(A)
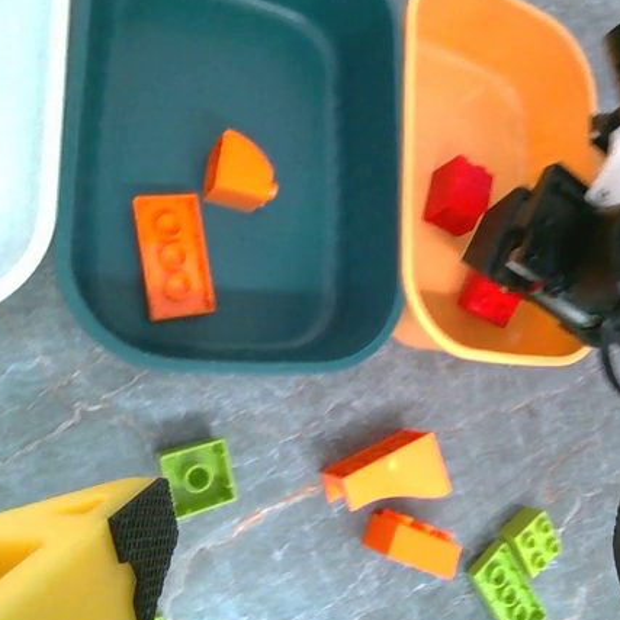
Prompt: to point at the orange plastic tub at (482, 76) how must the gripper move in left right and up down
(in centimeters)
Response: Right: 6.6 cm, then up: 3.2 cm

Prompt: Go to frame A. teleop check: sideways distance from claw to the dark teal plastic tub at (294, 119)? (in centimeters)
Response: Left: 6.5 cm

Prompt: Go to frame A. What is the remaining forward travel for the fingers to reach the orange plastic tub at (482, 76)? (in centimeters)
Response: 40.2 cm

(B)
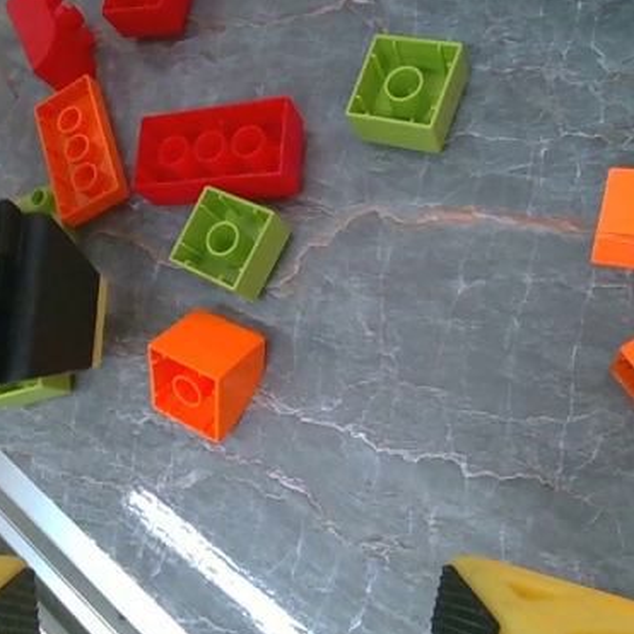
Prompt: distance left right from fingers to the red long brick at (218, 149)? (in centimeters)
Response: Left: 0.6 cm

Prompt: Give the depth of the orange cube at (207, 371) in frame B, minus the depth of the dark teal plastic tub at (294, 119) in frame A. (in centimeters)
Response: -13.3 cm

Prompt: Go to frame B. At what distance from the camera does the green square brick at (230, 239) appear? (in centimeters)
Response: 25.2 cm

